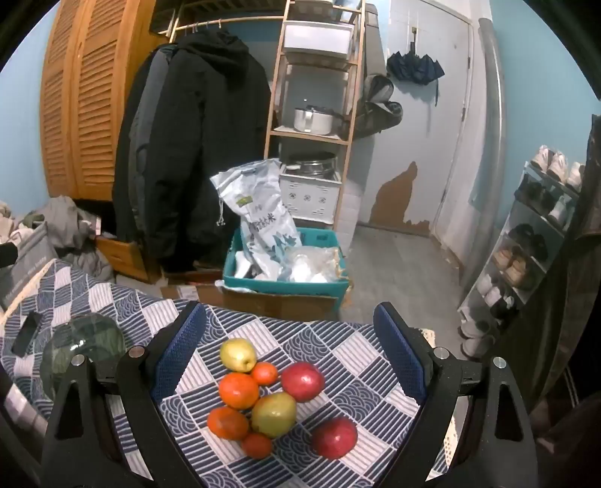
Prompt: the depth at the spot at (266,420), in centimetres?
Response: It's 25.9 cm away.

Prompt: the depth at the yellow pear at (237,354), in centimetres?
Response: Its depth is about 34.1 cm.

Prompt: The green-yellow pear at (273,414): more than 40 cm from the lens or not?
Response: no

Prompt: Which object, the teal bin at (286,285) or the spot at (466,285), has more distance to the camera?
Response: The spot at (466,285), by depth.

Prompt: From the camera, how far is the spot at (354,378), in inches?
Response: I'd estimate 14.9 in.

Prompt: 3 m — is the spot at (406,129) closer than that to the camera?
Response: yes

